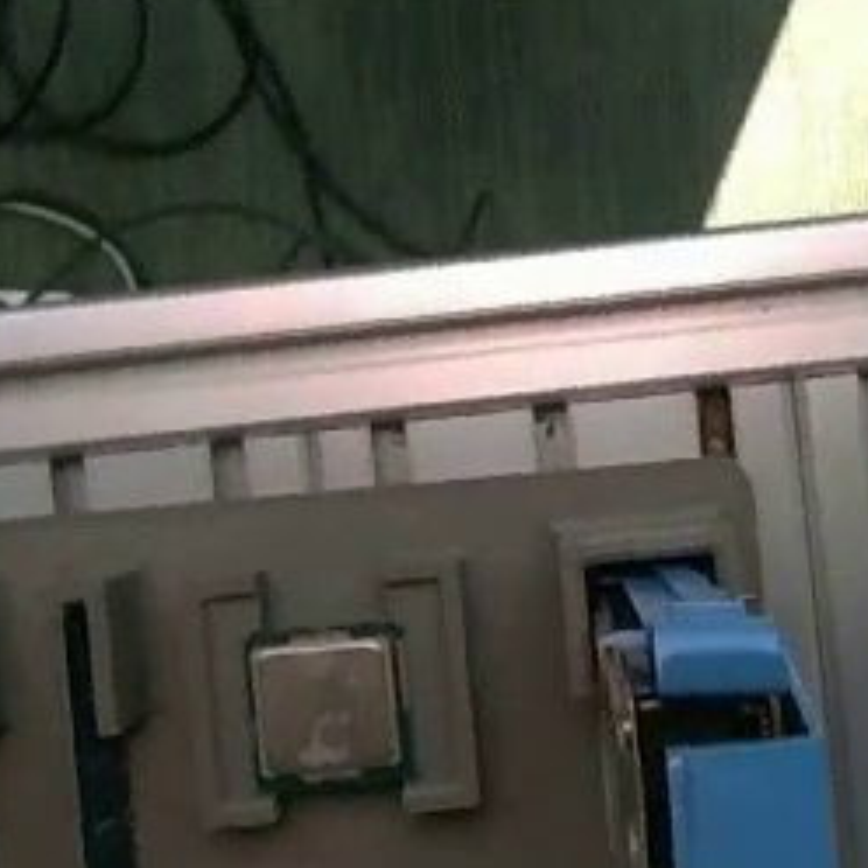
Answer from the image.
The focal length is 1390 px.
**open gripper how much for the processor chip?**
About 34 mm.

